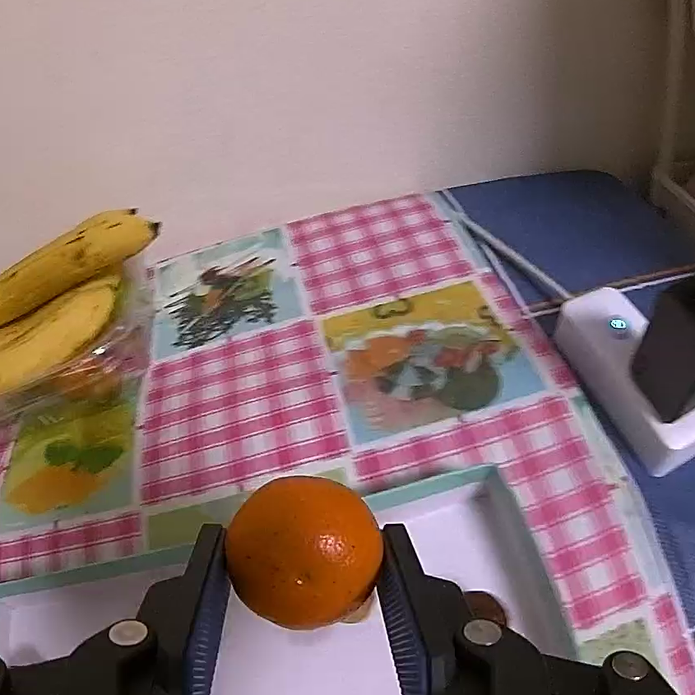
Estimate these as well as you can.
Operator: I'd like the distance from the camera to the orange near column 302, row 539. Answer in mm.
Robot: 100 millimetres
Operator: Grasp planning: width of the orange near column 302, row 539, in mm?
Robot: 34 millimetres
